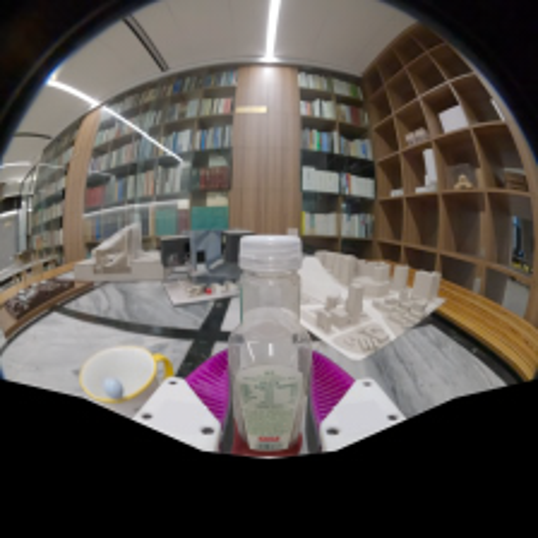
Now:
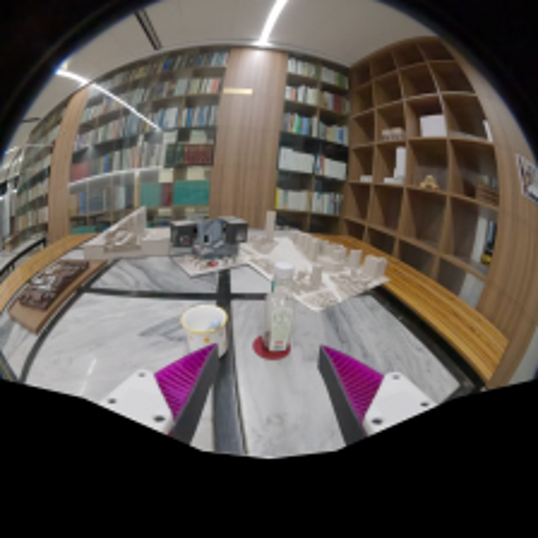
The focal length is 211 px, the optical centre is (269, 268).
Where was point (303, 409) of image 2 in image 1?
out of view
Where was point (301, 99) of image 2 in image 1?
[317, 114]
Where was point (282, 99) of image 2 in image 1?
[298, 115]
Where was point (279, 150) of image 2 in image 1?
[301, 169]
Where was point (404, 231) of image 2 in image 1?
[444, 245]
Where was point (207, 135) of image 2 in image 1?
[225, 158]
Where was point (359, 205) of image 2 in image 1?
[391, 224]
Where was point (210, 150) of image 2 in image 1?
[226, 173]
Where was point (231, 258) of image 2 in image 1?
[236, 283]
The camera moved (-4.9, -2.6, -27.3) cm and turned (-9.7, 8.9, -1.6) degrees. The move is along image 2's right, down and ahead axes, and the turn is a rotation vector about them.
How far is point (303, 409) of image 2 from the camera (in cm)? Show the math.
Same point in image 1: out of view, so can't triangulate
Depth ≈ 31.4 cm
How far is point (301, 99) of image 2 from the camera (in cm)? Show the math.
Same point in image 1: (317, 114)
Lens distortion: too large to triangulate
Depth ≈ 196.5 cm
